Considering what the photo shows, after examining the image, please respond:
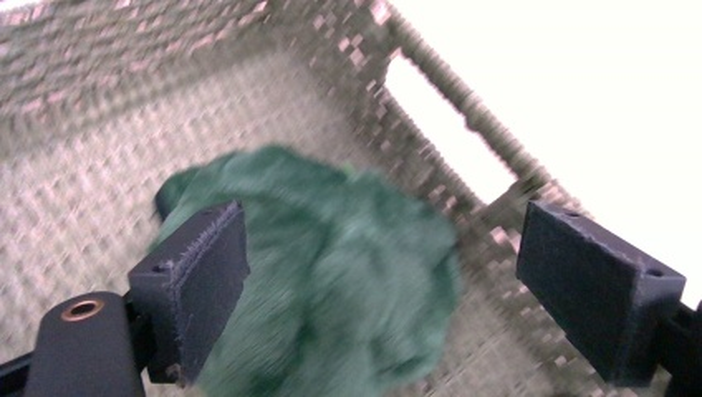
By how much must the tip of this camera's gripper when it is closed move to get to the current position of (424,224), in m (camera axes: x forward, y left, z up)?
(0.073, -0.029, -0.006)

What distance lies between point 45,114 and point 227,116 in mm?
122

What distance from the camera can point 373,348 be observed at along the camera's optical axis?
6.40 inches

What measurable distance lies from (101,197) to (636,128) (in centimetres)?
38.7

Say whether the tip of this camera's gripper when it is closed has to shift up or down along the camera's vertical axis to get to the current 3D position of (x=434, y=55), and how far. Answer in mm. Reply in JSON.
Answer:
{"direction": "up", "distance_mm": 63}

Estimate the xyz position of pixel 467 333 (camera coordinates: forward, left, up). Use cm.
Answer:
(20.5, -6.7, -7.7)

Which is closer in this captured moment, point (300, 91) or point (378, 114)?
point (378, 114)

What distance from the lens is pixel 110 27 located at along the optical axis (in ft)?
0.752

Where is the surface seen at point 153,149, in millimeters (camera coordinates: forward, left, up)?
(238, 132, 33)

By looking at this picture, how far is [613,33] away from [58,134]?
44.9 cm

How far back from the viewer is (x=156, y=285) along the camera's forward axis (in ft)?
0.207

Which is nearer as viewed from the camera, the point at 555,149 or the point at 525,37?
the point at 555,149

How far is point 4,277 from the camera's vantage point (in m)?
0.202

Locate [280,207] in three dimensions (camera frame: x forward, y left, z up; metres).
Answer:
(0.187, 0.037, -0.005)

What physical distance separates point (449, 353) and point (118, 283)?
192 mm

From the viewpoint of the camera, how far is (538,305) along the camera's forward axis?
6.88 inches

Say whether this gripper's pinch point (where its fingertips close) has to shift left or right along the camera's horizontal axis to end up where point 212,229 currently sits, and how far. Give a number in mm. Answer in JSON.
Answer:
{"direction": "left", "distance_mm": 41}

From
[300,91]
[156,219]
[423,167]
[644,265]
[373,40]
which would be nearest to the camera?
[644,265]

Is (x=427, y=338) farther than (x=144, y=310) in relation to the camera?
Yes

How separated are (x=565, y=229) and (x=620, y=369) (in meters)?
0.028

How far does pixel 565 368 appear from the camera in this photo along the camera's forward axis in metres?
0.184

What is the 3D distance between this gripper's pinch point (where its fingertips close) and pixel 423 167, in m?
0.090

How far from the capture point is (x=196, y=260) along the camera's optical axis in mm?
72

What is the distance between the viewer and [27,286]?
201mm

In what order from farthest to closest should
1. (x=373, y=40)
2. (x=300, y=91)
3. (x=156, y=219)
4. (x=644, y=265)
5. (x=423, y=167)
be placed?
(x=300, y=91)
(x=156, y=219)
(x=423, y=167)
(x=373, y=40)
(x=644, y=265)

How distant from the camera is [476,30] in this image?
309 millimetres

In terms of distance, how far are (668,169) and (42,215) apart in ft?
1.402
